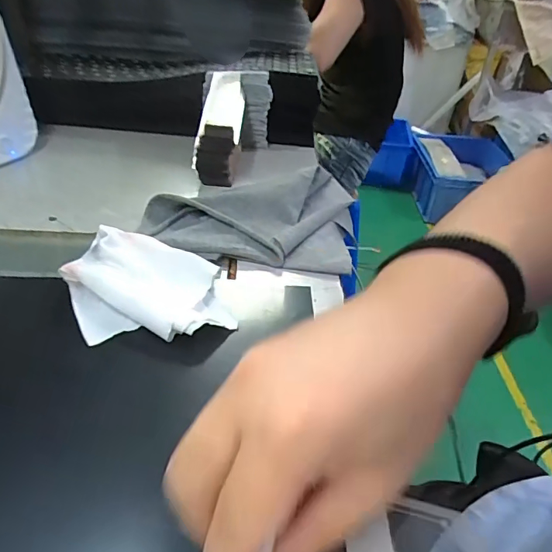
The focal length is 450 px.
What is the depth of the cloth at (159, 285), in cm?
30.4
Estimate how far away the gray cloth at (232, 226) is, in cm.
40.7
